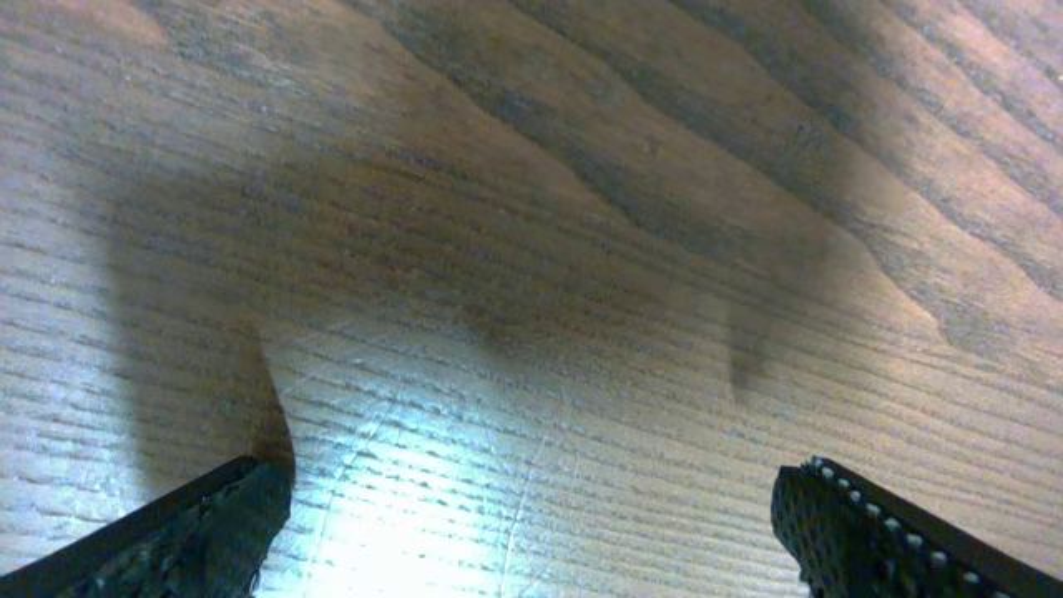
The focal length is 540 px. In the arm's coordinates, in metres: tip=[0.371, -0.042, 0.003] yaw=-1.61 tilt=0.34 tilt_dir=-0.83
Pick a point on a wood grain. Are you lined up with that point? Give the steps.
Wood grain: pixel (625, 248)
Spot straight below the gripper: (515, 455)
Error right in the image: about 0.020 m
Error up in the image: about 0.041 m
Image right, in the arm's axes = (cos(yaw), sin(yaw)) = (cos(-1.61), sin(-1.61)) = (-0.039, -0.999)
Image up, in the arm's axes = (-sin(yaw), cos(yaw)) = (0.999, -0.039)
Move = error right * image right + error up * image up = 0.020 * (-0.039, -0.999) + 0.041 * (0.999, -0.039) = (0.040, -0.022) m
New position = tip + move = (0.371, -0.042) + (0.040, -0.022) = (0.411, -0.064) m
Length of the move = sqrt(0.040^2 + (-0.022)^2) = 0.046 m
Lined up (within 0.02 m)? 0.046 >= 0.02, so no
